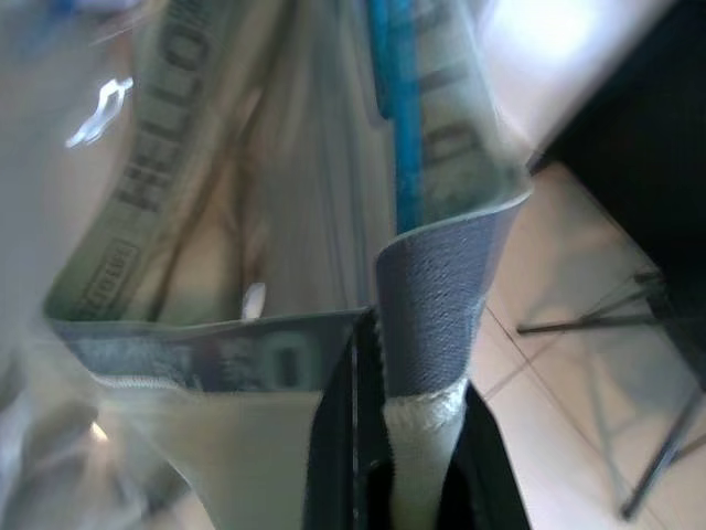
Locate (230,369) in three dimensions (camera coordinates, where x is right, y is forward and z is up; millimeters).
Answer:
(-34, 122, -31)

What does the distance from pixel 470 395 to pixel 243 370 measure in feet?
0.230

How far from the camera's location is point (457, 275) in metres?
0.063

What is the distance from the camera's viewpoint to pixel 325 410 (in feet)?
0.232

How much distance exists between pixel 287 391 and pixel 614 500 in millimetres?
1012

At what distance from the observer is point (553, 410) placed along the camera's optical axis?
2.965ft

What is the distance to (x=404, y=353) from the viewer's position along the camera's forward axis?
0.209ft

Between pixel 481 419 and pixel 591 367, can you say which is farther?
pixel 591 367

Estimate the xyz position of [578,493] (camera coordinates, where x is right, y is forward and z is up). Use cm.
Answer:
(43.7, 85.6, -46.2)

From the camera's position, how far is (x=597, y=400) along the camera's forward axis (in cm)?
91.8

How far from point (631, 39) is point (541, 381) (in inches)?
26.92

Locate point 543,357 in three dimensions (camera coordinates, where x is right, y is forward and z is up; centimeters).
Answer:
(40.1, 93.7, -21.6)

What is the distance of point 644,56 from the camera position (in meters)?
0.837

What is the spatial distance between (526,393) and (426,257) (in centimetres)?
96.0

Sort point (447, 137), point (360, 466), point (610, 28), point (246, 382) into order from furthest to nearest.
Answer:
point (610, 28)
point (246, 382)
point (447, 137)
point (360, 466)

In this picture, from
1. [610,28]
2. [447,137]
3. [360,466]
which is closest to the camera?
[360,466]

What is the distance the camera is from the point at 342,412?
0.222 ft

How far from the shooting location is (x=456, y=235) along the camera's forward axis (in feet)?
0.204

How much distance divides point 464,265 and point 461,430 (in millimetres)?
24

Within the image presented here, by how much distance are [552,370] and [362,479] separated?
0.987m

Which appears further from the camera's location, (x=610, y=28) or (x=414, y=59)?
(x=610, y=28)

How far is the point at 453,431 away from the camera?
0.063 metres

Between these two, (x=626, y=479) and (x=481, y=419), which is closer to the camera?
(x=481, y=419)
